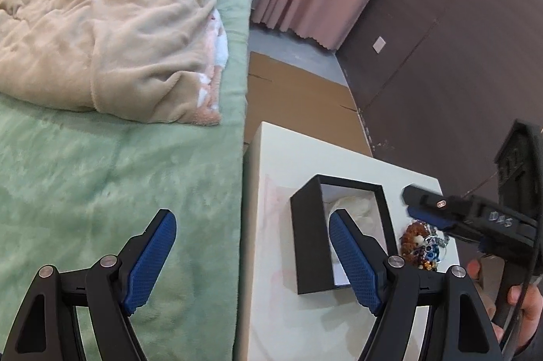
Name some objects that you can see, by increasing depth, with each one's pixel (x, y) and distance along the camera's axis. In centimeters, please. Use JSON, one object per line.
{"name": "black open box", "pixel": [318, 269], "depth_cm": 19.2}
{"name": "brown cardboard sheet", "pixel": [280, 94], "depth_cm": 114.6}

